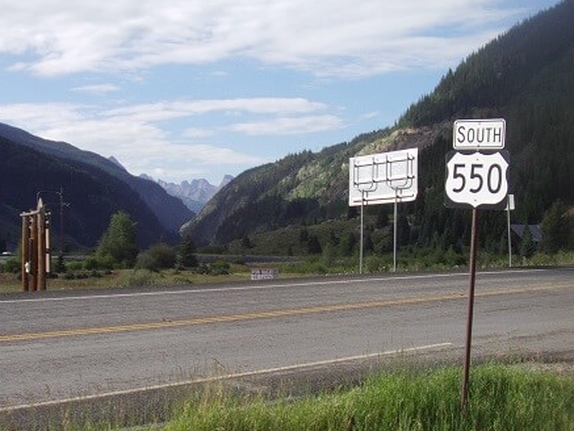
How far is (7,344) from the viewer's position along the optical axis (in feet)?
37.1

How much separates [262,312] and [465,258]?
108 feet

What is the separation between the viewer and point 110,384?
8929 mm

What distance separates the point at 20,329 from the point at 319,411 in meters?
6.79

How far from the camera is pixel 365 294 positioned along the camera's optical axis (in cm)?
1906

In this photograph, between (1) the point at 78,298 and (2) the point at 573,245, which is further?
(2) the point at 573,245

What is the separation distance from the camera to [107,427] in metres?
6.44

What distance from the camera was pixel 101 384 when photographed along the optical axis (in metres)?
8.93

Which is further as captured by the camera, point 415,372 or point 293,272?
point 293,272

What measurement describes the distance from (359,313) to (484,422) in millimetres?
7903

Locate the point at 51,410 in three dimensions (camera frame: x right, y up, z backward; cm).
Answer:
(-198, -164, -771)

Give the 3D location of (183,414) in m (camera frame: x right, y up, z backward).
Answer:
(-0.76, -1.45, -6.71)

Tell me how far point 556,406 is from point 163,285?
13412mm

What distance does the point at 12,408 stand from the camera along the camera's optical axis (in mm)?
7785

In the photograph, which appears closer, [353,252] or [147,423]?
[147,423]

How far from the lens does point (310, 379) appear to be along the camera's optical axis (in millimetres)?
9617

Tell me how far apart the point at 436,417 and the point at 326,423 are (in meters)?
1.24

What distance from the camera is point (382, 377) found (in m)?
8.46

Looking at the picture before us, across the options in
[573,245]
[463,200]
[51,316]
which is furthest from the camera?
[573,245]

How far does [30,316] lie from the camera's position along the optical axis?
14.3m

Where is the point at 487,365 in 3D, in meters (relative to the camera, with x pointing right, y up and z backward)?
(2.11, -1.58, -9.77)

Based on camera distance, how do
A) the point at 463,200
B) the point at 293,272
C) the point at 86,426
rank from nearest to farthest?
the point at 86,426
the point at 463,200
the point at 293,272

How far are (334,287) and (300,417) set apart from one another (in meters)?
14.1
